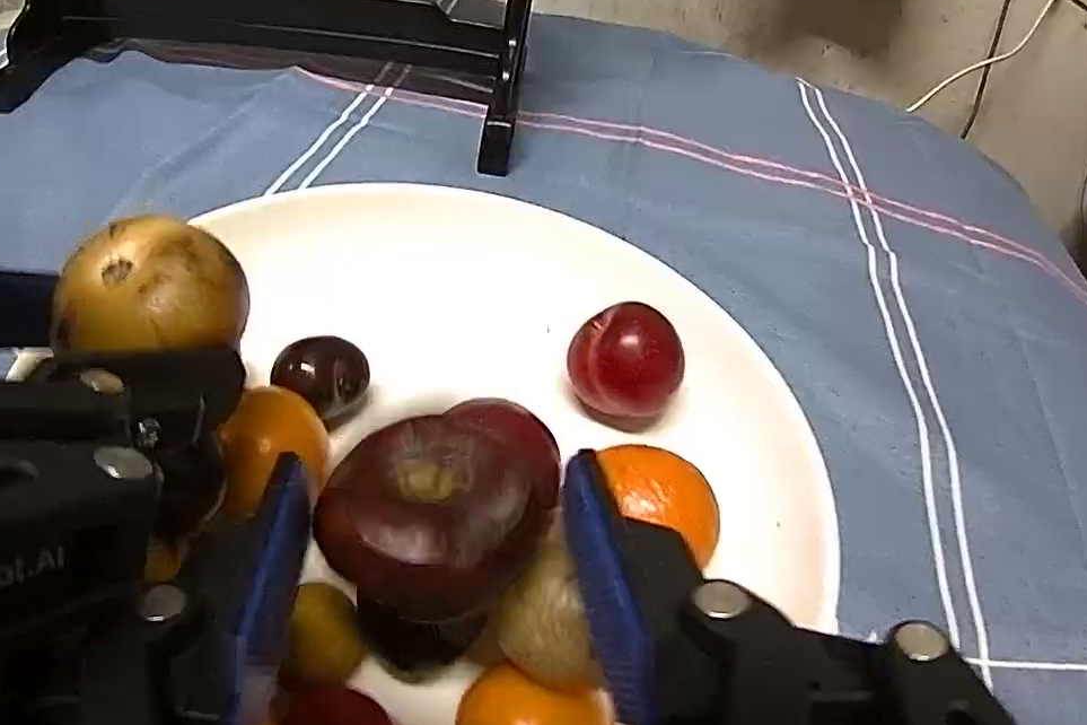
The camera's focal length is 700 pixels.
If someone blew on the black wooden stand at (270, 29) from the side facing the middle of the photo, which way would it drift in the image, left or right?

Left.

If the items were numbered upward starting from the bottom of the picture, which of the red plum or the dark purple passion fruit at (439, 509) gets the larger number?

The red plum.

One person says the dark purple passion fruit at (439, 509) is left of the red plum in the camera view; another says right. Which word did the mistaken person use: right or left?

Right.

Which vertical edge of the picture, right or left, is furthest from the black wooden stand at (270, 29)?

Right.

Is the claim 'the dark purple passion fruit at (439, 509) is nearer the camera than the red plum' true?

Yes.

